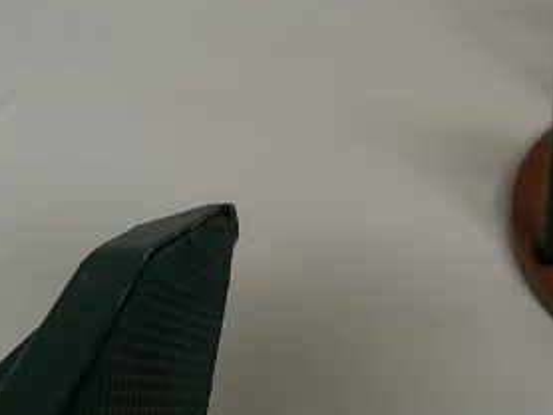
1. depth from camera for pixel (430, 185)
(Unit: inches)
10.5 inches
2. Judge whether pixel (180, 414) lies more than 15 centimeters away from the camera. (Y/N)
N
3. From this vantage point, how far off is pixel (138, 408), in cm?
7.6 centimeters
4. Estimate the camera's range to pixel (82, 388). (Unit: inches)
2.7 inches
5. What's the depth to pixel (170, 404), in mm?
83 millimeters
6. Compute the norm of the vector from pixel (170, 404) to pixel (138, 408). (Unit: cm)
0.8 centimeters
